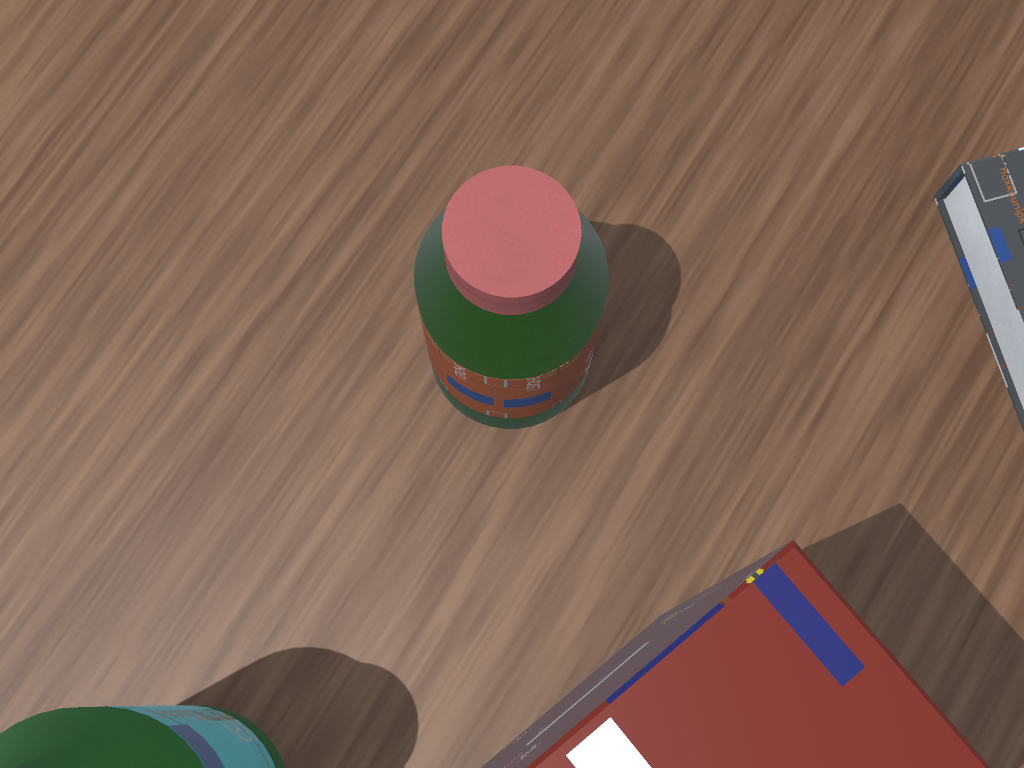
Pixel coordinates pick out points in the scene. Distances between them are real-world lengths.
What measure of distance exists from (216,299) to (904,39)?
8.72 inches

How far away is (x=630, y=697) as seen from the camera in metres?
0.19

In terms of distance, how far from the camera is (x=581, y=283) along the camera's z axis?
298 mm

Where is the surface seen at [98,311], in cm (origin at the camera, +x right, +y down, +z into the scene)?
(-12.0, -2.1, 38.0)

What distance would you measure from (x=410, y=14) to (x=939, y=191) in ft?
0.55

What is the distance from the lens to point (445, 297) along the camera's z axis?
298 millimetres

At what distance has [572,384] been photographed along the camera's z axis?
13.70 inches

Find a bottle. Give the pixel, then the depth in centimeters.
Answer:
(511, 297), 27.8 centimeters

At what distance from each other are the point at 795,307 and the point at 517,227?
0.13 metres

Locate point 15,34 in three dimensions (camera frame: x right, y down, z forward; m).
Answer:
(-0.151, -0.107, 0.400)

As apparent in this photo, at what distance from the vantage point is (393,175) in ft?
1.28

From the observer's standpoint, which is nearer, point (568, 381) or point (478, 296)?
point (478, 296)

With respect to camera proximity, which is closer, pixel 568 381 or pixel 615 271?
pixel 568 381

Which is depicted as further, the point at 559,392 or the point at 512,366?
the point at 559,392

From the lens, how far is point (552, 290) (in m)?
0.28

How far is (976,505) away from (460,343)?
161 millimetres

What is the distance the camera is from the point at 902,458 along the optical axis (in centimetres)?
37.0

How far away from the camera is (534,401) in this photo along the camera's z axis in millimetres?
341
